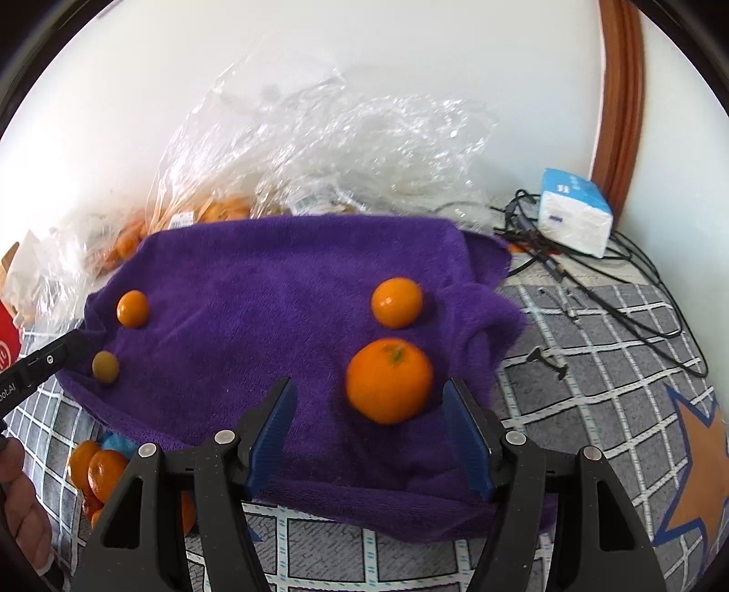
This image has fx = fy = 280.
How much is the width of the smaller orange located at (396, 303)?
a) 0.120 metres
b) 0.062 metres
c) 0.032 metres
c) 0.032 metres
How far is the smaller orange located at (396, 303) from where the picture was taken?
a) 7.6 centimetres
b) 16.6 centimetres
b) 16.6 centimetres
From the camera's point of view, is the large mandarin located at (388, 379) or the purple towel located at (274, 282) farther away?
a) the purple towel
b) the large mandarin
a) the purple towel
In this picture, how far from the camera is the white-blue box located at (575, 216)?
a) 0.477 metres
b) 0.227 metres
b) 0.227 metres
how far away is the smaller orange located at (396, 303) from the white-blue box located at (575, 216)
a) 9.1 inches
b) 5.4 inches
a) 9.1 inches
